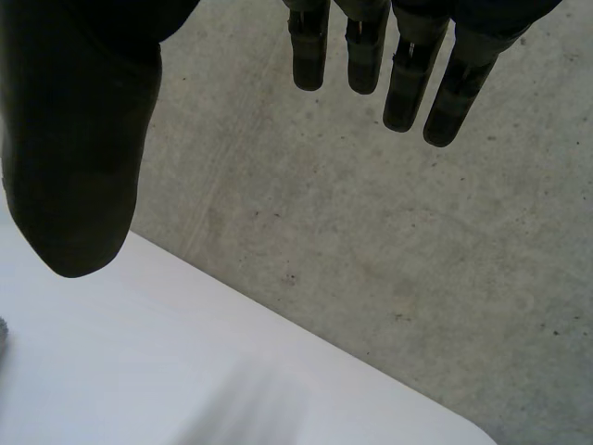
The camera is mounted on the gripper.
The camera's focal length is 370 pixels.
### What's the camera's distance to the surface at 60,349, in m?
0.39 m.

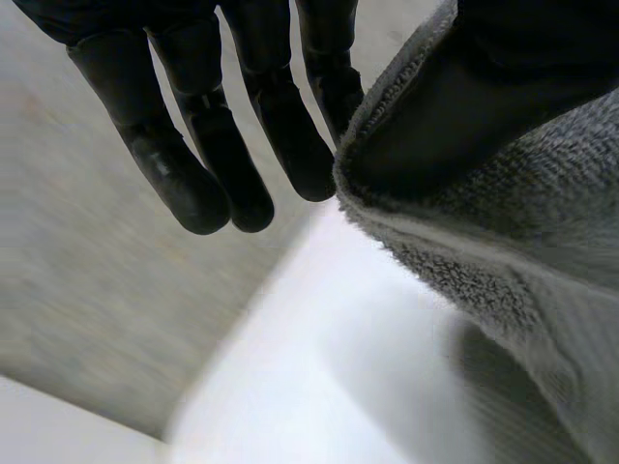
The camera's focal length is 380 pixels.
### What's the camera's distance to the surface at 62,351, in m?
0.53 m.

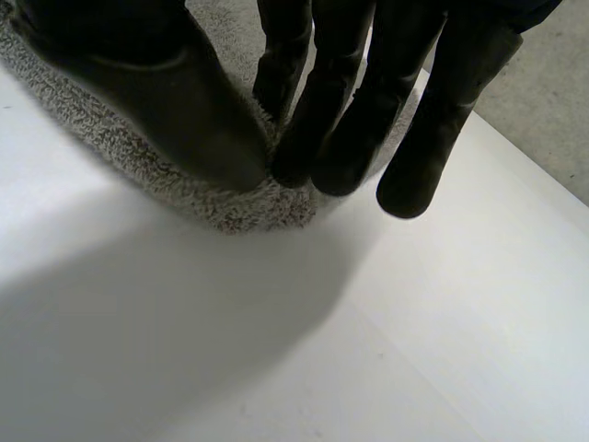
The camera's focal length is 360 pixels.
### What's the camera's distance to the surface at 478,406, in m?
0.15 m.

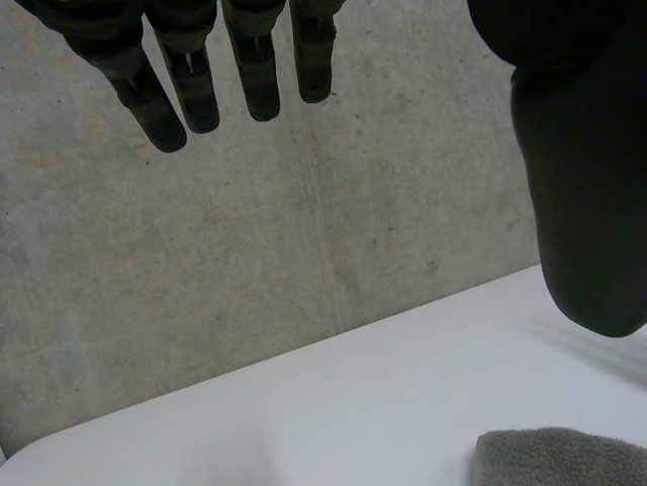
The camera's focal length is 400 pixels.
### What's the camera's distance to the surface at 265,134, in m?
0.66 m.

